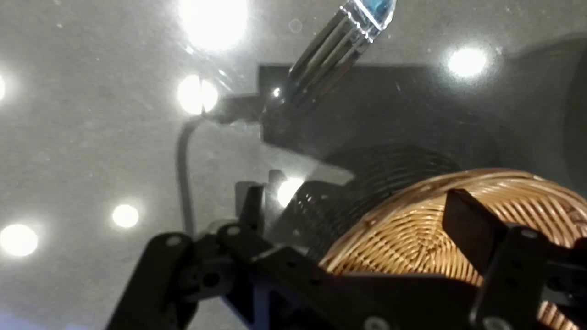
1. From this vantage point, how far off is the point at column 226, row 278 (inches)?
It's about 4.5 inches away.
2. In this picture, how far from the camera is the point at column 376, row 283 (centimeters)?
It's about 9.3 centimeters away.
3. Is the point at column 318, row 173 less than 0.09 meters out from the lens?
no
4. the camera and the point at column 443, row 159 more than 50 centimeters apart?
no
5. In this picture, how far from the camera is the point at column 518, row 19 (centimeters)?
Depth: 18.7 centimeters.
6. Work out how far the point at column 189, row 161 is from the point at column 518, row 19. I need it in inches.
Approximately 8.1 inches.
